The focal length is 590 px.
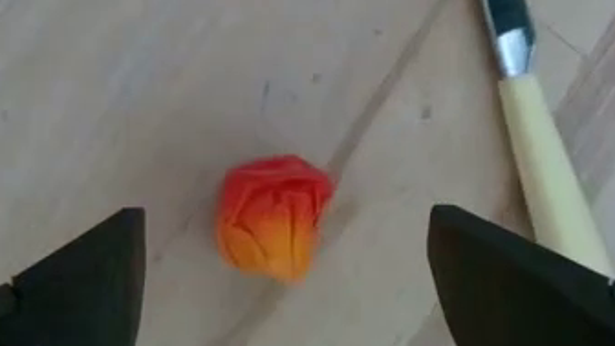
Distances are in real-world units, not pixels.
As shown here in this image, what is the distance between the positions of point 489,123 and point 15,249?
132 millimetres

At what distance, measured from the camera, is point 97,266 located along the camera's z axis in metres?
0.078

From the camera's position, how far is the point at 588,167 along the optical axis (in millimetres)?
183

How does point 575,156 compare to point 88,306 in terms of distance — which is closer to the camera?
point 88,306

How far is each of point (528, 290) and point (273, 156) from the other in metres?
0.086

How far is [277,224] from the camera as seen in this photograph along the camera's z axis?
0.134 m

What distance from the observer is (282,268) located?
0.136m

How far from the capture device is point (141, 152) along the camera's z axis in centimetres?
14.8

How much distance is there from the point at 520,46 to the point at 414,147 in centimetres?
4.1

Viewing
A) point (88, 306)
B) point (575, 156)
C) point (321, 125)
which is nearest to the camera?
point (88, 306)

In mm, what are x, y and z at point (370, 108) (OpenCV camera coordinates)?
(17, -18, 164)

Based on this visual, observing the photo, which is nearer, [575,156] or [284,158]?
[284,158]

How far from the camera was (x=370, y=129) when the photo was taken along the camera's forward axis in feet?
0.539

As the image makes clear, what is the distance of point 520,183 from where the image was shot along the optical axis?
177 mm

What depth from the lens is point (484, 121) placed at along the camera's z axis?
0.174 meters

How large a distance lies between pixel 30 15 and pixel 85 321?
0.318 feet

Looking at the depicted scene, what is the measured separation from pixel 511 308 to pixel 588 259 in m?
0.098

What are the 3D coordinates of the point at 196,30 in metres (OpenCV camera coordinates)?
(-0.029, -0.037, 0.150)

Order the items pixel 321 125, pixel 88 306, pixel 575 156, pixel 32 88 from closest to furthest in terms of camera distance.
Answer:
pixel 88 306
pixel 32 88
pixel 321 125
pixel 575 156

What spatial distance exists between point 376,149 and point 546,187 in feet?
0.153

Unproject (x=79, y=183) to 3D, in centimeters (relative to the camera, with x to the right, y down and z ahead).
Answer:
(-5.7, 0.3, 14.4)

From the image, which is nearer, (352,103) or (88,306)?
(88,306)

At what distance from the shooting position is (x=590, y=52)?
0.182m
